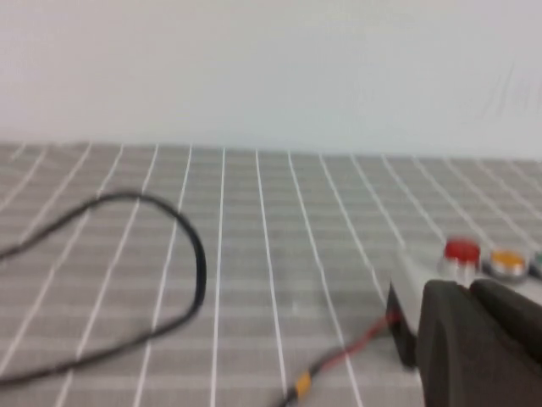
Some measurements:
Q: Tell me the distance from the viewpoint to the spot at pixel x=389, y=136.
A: 77.6 centimeters
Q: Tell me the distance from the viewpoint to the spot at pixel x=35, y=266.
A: 48.1 centimeters
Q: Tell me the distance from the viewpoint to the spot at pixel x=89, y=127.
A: 75.0 centimeters
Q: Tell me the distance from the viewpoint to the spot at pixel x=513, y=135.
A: 78.2 centimeters
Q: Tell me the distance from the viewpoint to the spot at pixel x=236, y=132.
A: 76.7 centimeters
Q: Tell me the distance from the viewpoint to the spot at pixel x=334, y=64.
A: 71.5 centimeters
